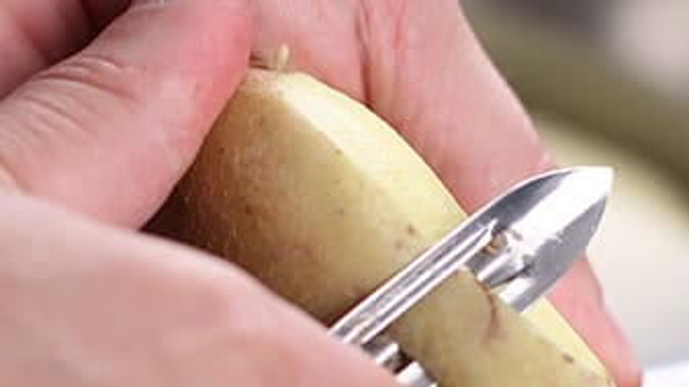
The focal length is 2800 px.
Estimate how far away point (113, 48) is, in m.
0.48
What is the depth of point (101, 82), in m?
0.47
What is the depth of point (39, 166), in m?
0.45
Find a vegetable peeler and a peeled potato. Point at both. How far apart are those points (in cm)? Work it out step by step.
Vegetable peeler: pixel (493, 259), depth ≈ 47.0 cm
Peeled potato: pixel (475, 345), depth ≈ 46.0 cm
Difference across the image ≈ 1.5 cm
Depth difference = 47.0 - 46.0 = 1.0 cm
Distance = √(difference across the image² + depth difference²) = √(1.5² + 1.0²) = 1.8 cm
